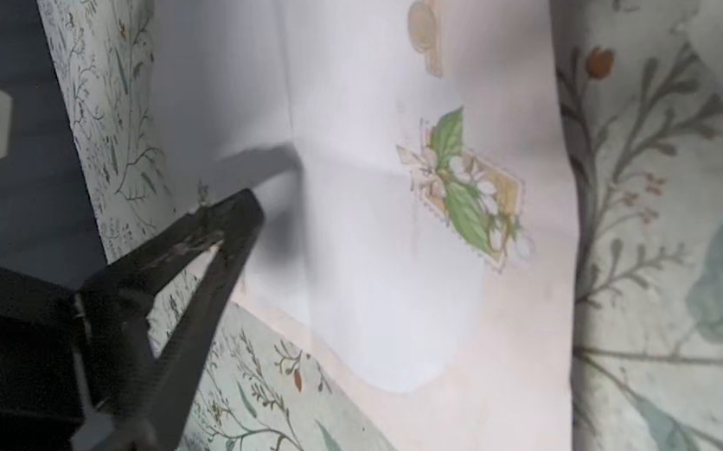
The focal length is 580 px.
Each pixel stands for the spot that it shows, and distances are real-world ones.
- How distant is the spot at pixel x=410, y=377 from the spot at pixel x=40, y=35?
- about 0.701 m
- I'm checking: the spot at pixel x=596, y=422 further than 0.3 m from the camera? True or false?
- false
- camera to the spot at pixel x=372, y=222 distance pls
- about 0.186 m
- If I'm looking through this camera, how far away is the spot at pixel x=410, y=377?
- about 0.192 m
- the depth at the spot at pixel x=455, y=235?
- about 0.151 m
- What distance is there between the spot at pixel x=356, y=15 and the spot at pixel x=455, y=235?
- about 0.064 m
